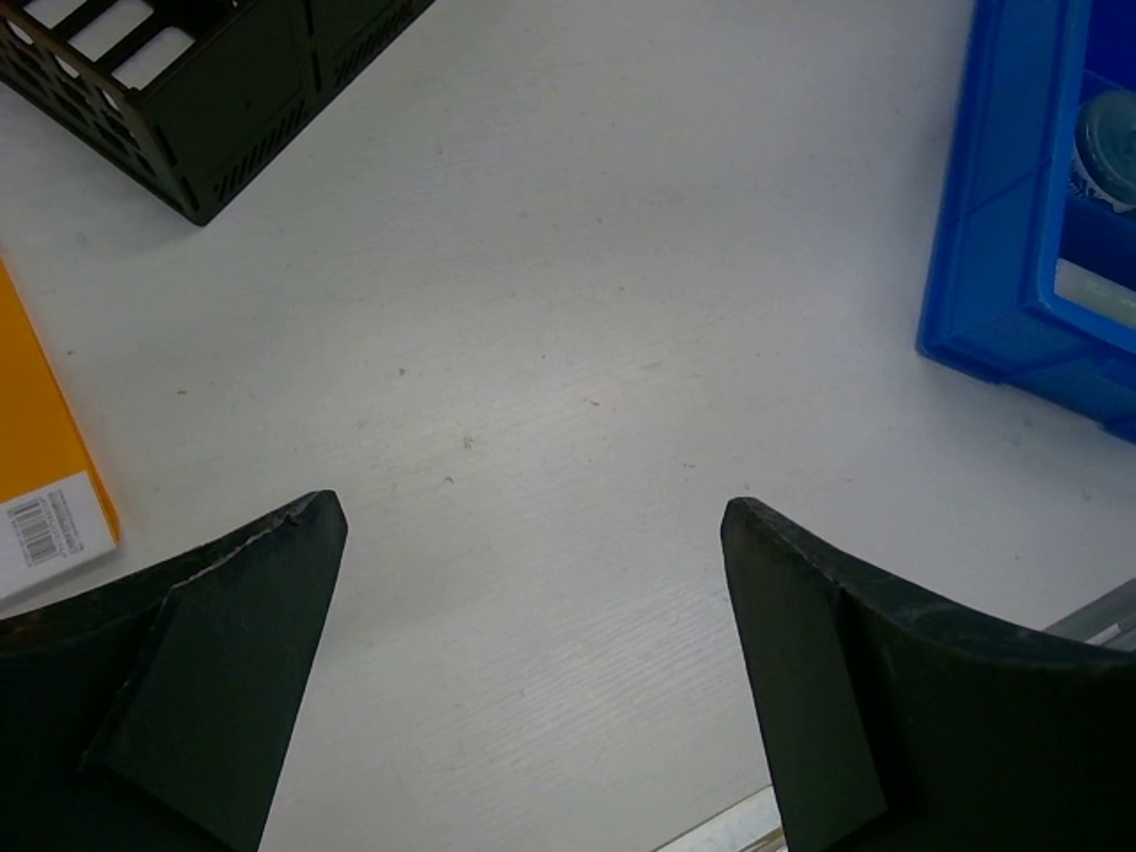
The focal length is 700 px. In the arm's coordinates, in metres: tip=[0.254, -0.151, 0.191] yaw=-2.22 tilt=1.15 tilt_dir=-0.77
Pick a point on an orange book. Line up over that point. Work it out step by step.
Orange book: pixel (57, 513)
Where the gripper would land: (443, 564)
Error right in the image ≈ -0.153 m
Error up in the image ≈ 0.015 m
Image right, in the arm's axes = (cos(yaw), sin(yaw)) = (cos(-2.22), sin(-2.22)) = (-0.605, -0.797)
Image up, in the arm's axes = (-sin(yaw), cos(yaw)) = (0.797, -0.605)
Move = error right × image right + error up × image up = -0.153 × (-0.605, -0.797) + 0.015 × (0.797, -0.605) = (0.105, 0.113) m
New position = tip + move = (0.254, -0.151) + (0.105, 0.113) = (0.359, -0.038) m
Distance to move = √(0.105² + 0.113²) = 0.154 m
Lined up before moving (within 0.02 m)? 0.154 ≥ 0.02, so no
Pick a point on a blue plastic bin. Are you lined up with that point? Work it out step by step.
Blue plastic bin: pixel (1000, 323)
Where the gripper would land: (443, 564)
Error right in the image ≈ 0.269 m
Error up in the image ≈ 0.121 m
Image right, in the arm's axes = (cos(yaw), sin(yaw)) = (cos(-2.22), sin(-2.22)) = (-0.605, -0.797)
Image up, in the arm's axes = (-sin(yaw), cos(yaw)) = (0.797, -0.605)
Move = error right × image right + error up × image up = 0.269 × (-0.605, -0.797) + 0.121 × (0.797, -0.605) = (-0.066, -0.288) m
New position = tip + move = (0.254, -0.151) + (-0.066, -0.288) = (0.188, -0.439) m
Distance to move = √((-0.066)² + (-0.288)²) = 0.295 m
Lined up (within 0.02 m)? 0.295 ≥ 0.02, so no
